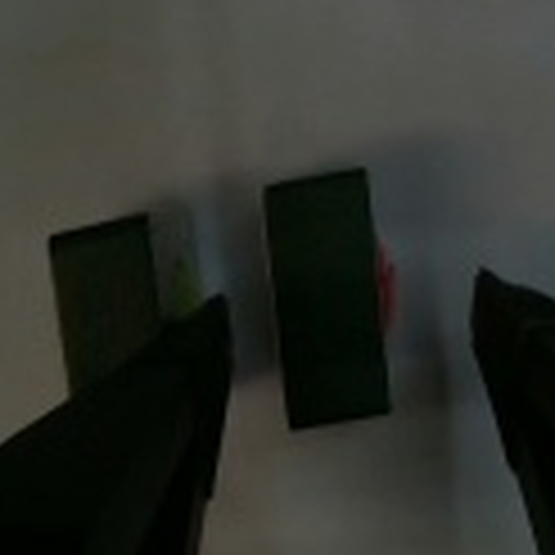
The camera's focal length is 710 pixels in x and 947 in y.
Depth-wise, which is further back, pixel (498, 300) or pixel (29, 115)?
pixel (29, 115)
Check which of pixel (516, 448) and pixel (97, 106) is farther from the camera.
pixel (97, 106)
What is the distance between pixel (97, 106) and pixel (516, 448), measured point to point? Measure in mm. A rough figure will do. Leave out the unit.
113
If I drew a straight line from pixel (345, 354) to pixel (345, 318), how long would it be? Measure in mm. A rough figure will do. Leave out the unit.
5
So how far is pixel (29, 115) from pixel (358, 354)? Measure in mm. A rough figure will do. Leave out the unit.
95
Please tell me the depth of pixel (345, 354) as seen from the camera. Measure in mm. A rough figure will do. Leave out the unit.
134
